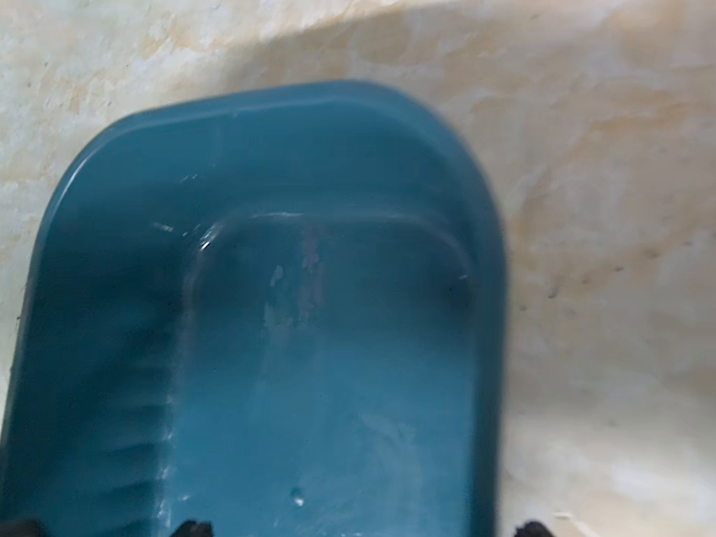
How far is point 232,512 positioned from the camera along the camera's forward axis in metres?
0.180

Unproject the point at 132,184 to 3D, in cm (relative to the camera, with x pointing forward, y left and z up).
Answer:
(17.4, 8.7, 3.0)

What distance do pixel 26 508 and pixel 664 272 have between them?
22.2cm

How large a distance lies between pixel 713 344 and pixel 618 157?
61 mm

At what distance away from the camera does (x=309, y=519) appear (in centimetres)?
16.6

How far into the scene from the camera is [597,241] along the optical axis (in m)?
0.148

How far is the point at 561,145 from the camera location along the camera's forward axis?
158 mm

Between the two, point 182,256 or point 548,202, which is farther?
point 182,256

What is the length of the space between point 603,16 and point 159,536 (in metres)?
0.261

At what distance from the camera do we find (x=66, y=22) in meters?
0.304

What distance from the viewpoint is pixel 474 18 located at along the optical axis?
0.180 metres

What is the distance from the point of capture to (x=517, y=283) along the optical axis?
0.512ft

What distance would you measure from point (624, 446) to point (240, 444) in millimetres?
140

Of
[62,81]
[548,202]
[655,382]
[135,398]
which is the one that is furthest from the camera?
[62,81]

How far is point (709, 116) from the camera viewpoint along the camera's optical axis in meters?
0.142

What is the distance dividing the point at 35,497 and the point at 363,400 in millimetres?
119

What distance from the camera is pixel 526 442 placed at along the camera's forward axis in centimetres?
14.6

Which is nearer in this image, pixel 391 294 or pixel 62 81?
pixel 391 294

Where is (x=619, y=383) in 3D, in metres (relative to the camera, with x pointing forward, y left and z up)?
(0.139, -0.081, -0.034)

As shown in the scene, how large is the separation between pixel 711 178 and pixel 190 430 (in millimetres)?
211

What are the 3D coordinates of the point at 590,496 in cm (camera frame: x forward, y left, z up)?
(13.7, -7.2, -6.6)

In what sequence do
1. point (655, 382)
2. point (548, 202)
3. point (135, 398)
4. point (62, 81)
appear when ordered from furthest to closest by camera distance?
point (62, 81) > point (135, 398) > point (548, 202) > point (655, 382)

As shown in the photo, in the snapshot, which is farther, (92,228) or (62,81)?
(62,81)
